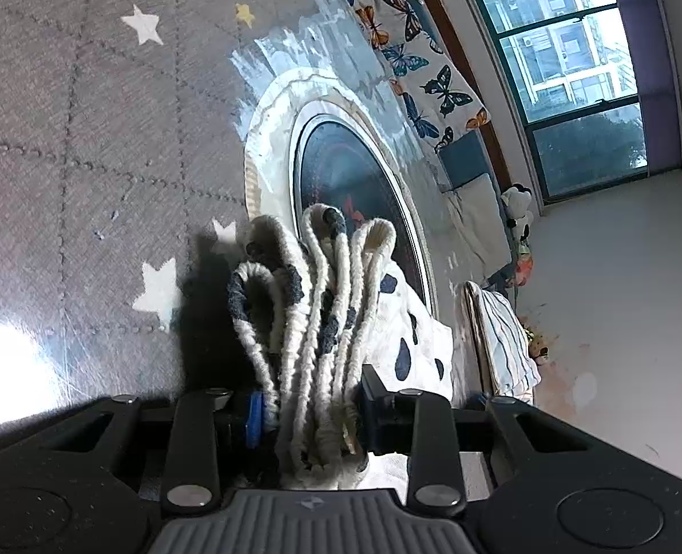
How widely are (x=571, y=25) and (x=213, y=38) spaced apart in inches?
122.71

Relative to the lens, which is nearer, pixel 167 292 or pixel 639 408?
pixel 167 292

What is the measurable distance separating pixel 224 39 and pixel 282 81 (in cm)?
5.7

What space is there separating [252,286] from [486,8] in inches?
119.28

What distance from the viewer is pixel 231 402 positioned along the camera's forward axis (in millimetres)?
104

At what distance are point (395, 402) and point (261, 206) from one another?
0.406ft

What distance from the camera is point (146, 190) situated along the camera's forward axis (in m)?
0.137

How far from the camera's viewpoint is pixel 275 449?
0.111m

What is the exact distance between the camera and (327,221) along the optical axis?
0.143 m

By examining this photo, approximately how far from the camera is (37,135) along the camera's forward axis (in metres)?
0.099

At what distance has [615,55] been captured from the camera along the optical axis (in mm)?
2285

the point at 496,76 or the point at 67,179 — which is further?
the point at 496,76

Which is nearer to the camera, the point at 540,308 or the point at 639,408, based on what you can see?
the point at 639,408

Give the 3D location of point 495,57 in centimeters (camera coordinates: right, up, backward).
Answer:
(103.9, 142.4, -239.2)

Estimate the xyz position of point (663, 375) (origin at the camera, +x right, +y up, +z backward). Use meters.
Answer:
(1.753, -0.532, -1.758)

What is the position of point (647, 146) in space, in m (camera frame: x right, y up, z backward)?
(2.468, 1.009, -2.623)

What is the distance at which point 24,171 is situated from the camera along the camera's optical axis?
0.308ft

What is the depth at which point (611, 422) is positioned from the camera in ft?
5.803

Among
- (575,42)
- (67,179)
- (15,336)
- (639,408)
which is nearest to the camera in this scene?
(15,336)

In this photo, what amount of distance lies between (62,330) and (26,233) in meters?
0.029

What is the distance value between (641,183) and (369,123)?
136.63 inches

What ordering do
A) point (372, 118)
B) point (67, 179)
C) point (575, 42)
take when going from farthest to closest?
point (575, 42) → point (372, 118) → point (67, 179)

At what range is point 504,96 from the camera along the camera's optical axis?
2.537 meters
